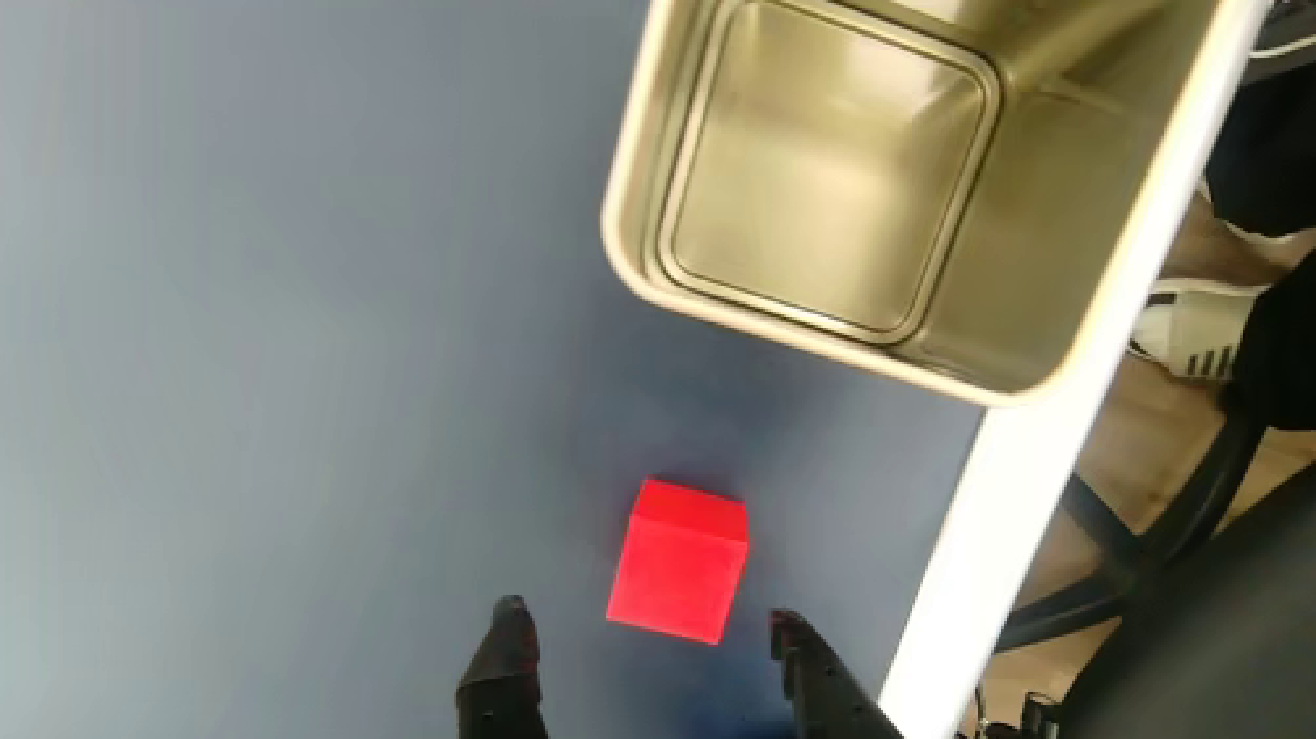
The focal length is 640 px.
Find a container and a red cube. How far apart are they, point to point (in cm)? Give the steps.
Container: pixel (929, 100), depth ≈ 17.4 cm
Red cube: pixel (680, 559), depth ≈ 17.1 cm
Gap in the image plane ≈ 14.1 cm
Depth gap = 17.4 − 17.1 = 0.3 cm
Straight-line distance = √(gap in the image plane² + depth gap²) = √(14.1² + 0.3²) = 14.1 cm
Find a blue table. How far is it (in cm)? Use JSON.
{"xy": [195, 313], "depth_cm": 18.7}
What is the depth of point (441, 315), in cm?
18.9
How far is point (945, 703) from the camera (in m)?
0.222
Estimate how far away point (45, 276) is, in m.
0.184
